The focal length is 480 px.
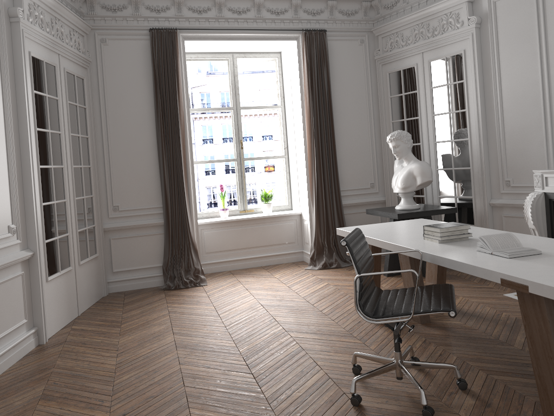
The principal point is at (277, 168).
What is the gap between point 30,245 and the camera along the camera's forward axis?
403cm

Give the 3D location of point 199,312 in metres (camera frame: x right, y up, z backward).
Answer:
(-0.75, -1.39, -4.63)

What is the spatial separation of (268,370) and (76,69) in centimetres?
381

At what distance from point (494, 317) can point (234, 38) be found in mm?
4337

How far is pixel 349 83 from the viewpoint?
6.59 meters

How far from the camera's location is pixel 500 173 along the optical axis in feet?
17.1

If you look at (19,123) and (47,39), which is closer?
(19,123)

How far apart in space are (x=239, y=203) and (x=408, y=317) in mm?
4476

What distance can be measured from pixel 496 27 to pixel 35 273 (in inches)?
202

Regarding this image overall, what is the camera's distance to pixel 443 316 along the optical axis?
4009 mm

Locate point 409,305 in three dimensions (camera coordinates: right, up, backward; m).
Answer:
(0.74, -0.76, -2.67)

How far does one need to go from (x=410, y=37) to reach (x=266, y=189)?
4.72m

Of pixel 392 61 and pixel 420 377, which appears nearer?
pixel 420 377

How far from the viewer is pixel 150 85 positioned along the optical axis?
586 cm

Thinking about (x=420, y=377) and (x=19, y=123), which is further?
(x=19, y=123)

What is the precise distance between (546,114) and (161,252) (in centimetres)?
452

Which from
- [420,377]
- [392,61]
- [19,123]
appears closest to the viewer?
[420,377]

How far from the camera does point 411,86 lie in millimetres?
6126

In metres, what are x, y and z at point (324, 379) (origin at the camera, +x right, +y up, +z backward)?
(0.30, -1.32, -3.01)

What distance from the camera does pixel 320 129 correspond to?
6.38 metres

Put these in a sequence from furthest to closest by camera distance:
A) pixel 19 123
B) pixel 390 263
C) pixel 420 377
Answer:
pixel 390 263
pixel 19 123
pixel 420 377

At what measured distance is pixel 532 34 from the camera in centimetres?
482

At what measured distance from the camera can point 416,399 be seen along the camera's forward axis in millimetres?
2679
